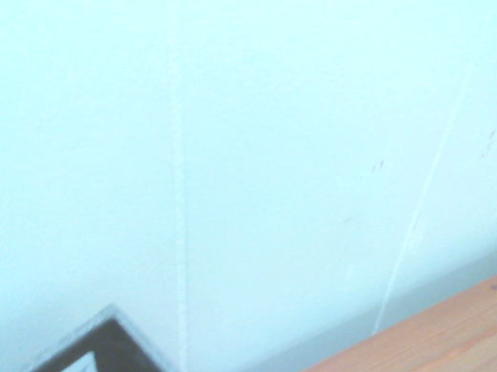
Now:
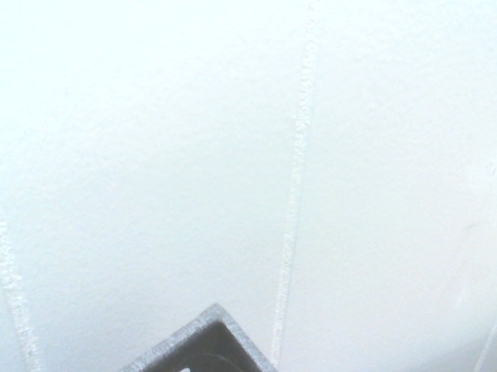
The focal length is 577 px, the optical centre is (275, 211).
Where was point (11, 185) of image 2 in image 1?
out of view
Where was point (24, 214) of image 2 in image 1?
out of view
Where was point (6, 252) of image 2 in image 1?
out of view
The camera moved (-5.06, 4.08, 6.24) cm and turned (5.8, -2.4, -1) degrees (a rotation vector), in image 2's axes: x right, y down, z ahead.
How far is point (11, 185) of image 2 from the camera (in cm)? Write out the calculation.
Match in image 1: out of view, so can't triangulate
Estimated depth ≈ 20.8 cm
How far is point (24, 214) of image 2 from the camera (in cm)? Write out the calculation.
Match in image 1: out of view, so can't triangulate
Estimated depth ≈ 21.5 cm
